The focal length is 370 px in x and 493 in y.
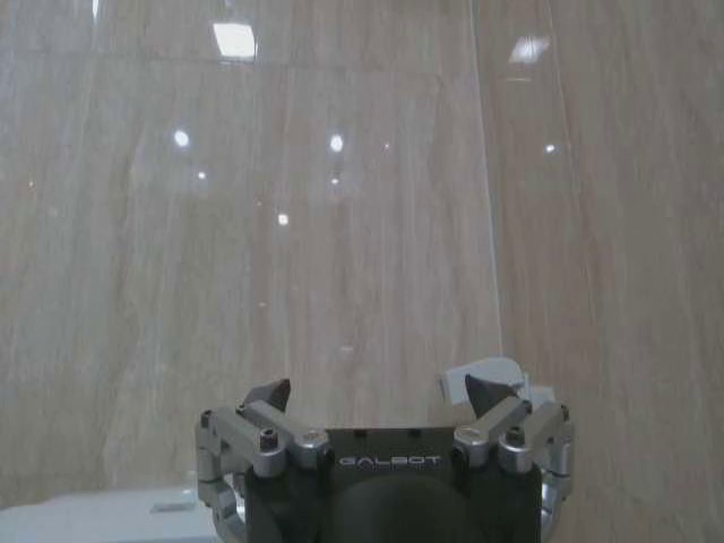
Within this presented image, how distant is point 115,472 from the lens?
563mm

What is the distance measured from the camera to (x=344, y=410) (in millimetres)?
626

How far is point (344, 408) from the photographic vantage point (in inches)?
24.65

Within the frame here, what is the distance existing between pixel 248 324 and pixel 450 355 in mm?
357

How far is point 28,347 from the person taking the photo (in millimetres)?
586

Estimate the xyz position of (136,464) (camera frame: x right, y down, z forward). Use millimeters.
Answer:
(-359, 221, 567)

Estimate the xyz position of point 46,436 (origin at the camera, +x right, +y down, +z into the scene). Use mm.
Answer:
(-500, 187, 566)

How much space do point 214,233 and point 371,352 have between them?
12.65 inches

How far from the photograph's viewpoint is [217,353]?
2.017 feet

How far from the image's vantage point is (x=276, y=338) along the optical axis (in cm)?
62.9

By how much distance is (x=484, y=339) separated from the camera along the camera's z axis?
66.0 cm

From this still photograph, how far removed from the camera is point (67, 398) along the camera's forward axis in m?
0.579

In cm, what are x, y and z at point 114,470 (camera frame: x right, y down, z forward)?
(-39.1, 22.6, 56.4)

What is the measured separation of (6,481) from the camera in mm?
543
